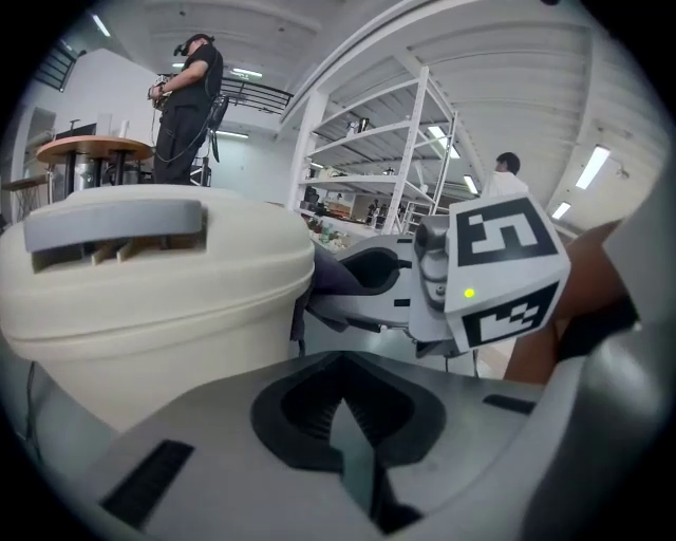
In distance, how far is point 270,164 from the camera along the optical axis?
4.400m

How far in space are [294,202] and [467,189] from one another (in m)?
5.389

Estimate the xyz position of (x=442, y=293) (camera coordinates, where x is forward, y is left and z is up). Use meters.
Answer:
(0.091, -0.067, -0.014)

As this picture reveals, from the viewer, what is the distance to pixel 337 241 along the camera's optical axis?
2.276m

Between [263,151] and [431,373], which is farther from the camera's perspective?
[263,151]

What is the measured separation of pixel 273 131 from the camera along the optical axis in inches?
132.97

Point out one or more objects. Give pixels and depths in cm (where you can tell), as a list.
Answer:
- cloth [329,278]: 13.7 cm
- bin [148,285]

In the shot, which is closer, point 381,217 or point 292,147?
point 381,217

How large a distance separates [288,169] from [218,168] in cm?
227.6

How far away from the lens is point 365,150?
1479 millimetres

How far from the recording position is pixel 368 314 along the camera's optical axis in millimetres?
117

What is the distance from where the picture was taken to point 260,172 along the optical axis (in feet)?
14.360

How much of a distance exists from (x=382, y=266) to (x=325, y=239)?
2.299m

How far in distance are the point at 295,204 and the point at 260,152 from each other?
3.693 meters

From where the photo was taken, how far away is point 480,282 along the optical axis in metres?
0.062

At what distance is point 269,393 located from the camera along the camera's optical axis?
0.064 meters

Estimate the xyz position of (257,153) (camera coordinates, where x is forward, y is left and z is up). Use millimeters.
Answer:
(4035, 2551, 3740)
